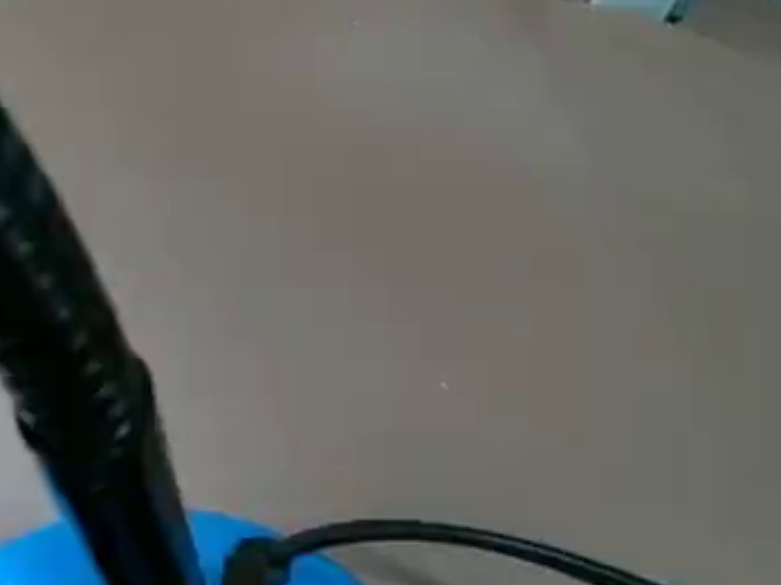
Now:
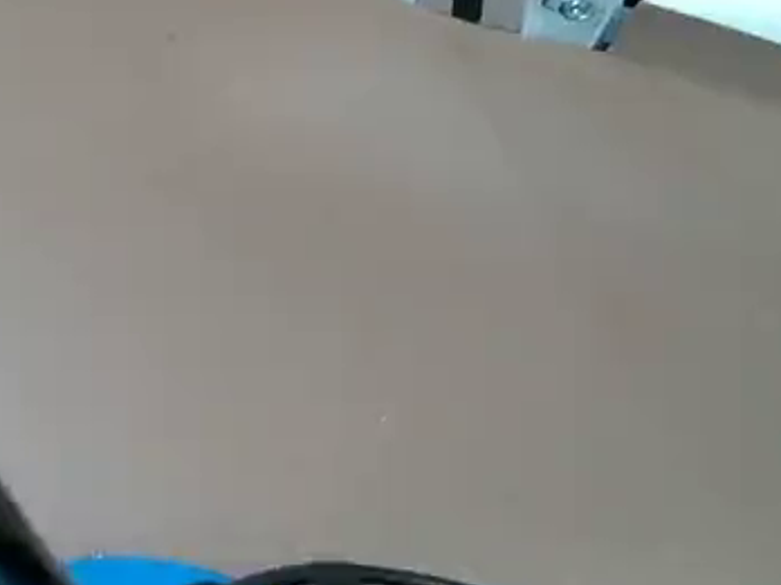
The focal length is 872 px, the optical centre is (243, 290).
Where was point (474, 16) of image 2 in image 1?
out of view
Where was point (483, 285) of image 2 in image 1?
[546, 258]
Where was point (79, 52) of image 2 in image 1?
[135, 6]
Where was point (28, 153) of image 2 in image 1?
[82, 107]
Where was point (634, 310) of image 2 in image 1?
[700, 289]
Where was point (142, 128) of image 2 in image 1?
[199, 86]
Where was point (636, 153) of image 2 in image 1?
[706, 130]
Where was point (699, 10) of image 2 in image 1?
out of view
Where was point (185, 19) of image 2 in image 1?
out of view
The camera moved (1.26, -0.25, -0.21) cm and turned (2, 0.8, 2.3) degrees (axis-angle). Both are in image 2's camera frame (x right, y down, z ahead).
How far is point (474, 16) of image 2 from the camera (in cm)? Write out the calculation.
Same point in image 1: out of view, so can't triangulate
Estimated depth: about 28.4 cm
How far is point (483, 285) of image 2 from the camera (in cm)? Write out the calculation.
Same point in image 1: (546, 258)
Lens distortion: small
With the camera's turn undone = (546, 258) rotated by (-2, -0.8, -2.3) degrees = (531, 277)
Shift in x = 531 - 483 = 48 px
Pixels from centre = 531 - 243 = 288 px
Depth = (focal length * move right - pixels from centre * move ahead) / shift = (872 * 1.26 - 288 * (-0.21)) / 48 = (1098.72 - (-60.48)) / 48 = 1159.2 / 48 = 24.2 cm
